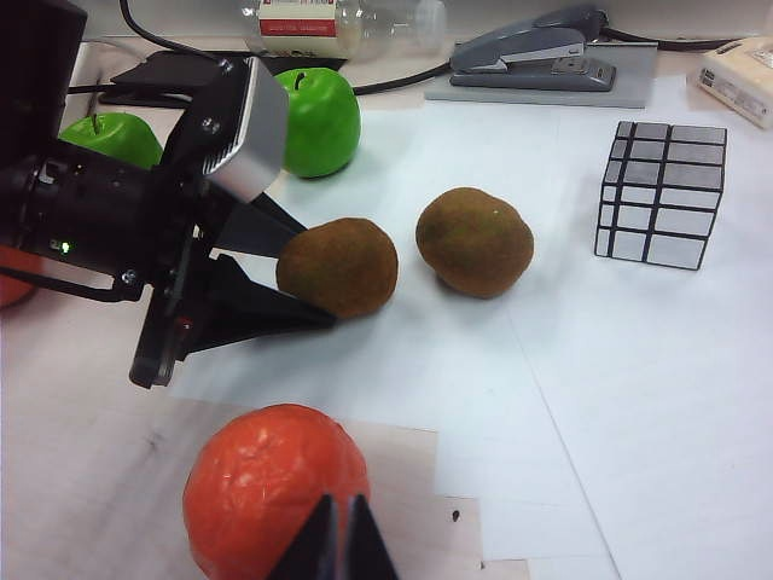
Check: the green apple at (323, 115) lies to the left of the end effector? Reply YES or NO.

YES

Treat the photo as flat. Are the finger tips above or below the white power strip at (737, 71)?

below

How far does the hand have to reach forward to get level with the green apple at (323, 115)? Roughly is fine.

34 cm

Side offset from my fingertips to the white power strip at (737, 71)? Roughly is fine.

25 cm right

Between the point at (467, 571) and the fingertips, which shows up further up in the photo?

the fingertips

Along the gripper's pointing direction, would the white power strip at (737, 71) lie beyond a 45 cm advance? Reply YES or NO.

NO

